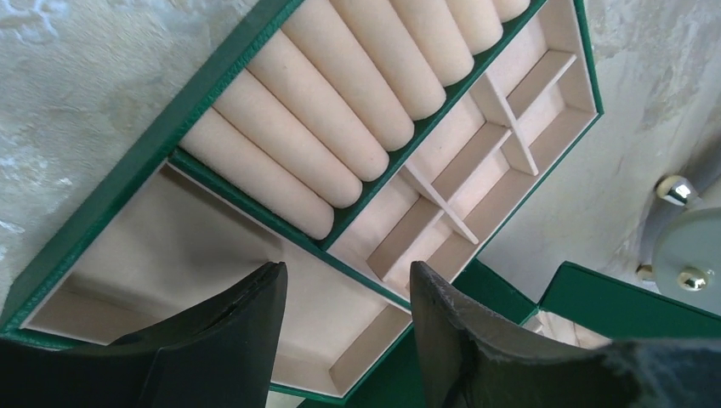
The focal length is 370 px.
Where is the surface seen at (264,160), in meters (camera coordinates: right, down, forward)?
(-0.033, -0.015, 0.119)

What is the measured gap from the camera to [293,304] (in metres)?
0.18

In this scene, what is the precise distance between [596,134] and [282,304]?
0.775 feet

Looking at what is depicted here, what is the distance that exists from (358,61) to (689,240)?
1.243 feet

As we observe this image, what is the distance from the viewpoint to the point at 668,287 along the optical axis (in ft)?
1.26

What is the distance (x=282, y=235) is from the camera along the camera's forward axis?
0.13m

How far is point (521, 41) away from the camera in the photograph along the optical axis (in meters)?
0.17

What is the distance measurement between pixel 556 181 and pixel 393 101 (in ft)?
0.57

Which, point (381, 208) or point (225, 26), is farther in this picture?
point (381, 208)

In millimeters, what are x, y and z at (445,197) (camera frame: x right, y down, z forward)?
(39, -5, 179)

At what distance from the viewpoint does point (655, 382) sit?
0.101 ft

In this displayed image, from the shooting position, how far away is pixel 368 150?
5.21 inches

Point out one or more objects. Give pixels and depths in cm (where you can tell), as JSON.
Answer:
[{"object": "ring tray", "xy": [340, 110]}, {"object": "green tray", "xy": [212, 89], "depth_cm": 9.9}]

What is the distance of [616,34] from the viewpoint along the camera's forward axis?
20.8 centimetres

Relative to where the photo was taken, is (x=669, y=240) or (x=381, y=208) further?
(x=669, y=240)

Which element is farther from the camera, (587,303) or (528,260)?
(528,260)

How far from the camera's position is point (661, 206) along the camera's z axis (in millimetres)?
382

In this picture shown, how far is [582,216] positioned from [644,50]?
0.13 meters
